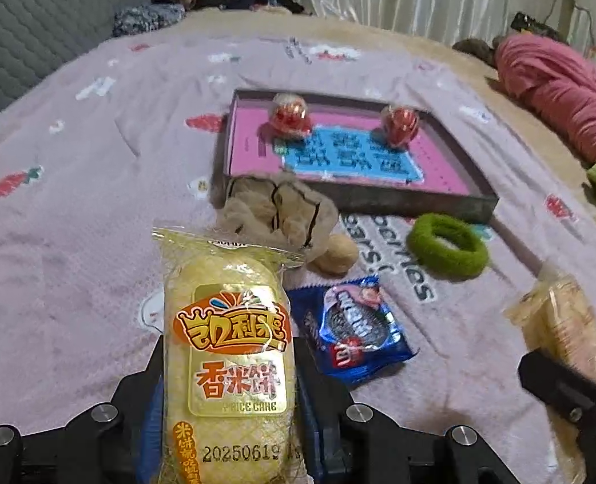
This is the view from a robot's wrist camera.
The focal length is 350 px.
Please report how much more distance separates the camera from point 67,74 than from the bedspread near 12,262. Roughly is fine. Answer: Depth difference is 13 in.
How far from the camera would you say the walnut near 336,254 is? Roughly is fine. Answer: 11 in from the camera.
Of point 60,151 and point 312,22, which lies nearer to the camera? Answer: It looks like point 60,151 is nearer.
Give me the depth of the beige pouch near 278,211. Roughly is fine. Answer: Roughly 11 in from the viewpoint.
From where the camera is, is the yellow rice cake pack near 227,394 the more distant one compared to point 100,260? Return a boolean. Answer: False
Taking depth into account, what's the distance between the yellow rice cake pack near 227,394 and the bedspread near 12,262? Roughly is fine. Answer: roughly 10 in
